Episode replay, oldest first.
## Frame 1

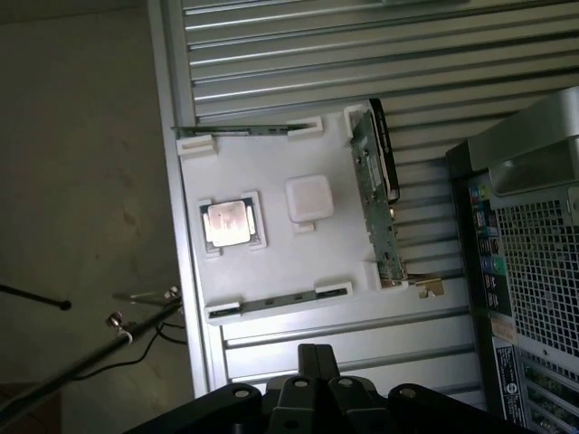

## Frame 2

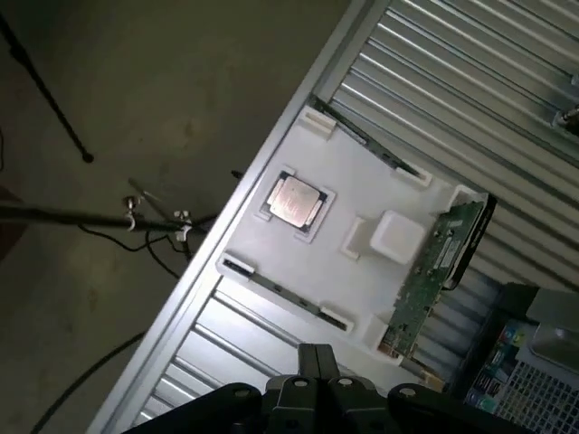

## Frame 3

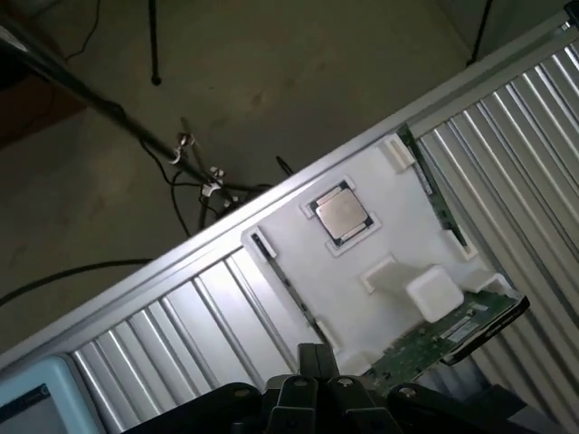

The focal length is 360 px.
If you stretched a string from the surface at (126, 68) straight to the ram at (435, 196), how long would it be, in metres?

The surface at (126, 68) and the ram at (435, 196) are 1.296 meters apart.

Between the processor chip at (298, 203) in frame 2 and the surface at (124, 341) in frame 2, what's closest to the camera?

Of the processor chip at (298, 203) in frame 2 and the surface at (124, 341) in frame 2, the one in front from the camera's view is the processor chip at (298, 203) in frame 2.

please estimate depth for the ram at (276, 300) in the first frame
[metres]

The z-distance from the camera to the ram at (276, 300) in the first frame is 0.352 meters.

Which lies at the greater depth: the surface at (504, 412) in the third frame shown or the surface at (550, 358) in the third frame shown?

Of the surface at (504, 412) in the third frame shown and the surface at (550, 358) in the third frame shown, the one sitting further away is the surface at (550, 358) in the third frame shown.

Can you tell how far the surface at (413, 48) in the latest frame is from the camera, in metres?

The z-distance from the camera to the surface at (413, 48) in the latest frame is 1.297 meters.

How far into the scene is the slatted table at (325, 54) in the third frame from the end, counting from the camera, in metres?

In camera coordinates, the slatted table at (325, 54) in the third frame from the end has a depth of 0.385 meters.

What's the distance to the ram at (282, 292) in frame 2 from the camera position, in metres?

From the lens, the ram at (282, 292) in frame 2 is about 0.346 meters away.

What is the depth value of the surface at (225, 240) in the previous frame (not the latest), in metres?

From the lens, the surface at (225, 240) in the previous frame (not the latest) is about 0.377 meters away.

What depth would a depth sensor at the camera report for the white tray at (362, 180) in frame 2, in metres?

Measured from the camera, the white tray at (362, 180) in frame 2 is 0.371 meters away.

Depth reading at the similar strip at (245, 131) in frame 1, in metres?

Measured from the camera, the similar strip at (245, 131) in frame 1 is 0.358 meters away.

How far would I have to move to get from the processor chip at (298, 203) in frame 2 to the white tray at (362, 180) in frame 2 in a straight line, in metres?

Measured point to point, the processor chip at (298, 203) in frame 2 and the white tray at (362, 180) in frame 2 are 0.073 meters apart.

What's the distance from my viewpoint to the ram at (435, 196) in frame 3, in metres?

The ram at (435, 196) in frame 3 has a depth from the camera of 0.356 meters.

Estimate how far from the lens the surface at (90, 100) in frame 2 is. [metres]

The camera is separated from the surface at (90, 100) in frame 2 by 1.282 meters.

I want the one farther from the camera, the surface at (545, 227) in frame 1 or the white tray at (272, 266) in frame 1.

For the surface at (545, 227) in frame 1 versus the white tray at (272, 266) in frame 1, the deeper object is the white tray at (272, 266) in frame 1.

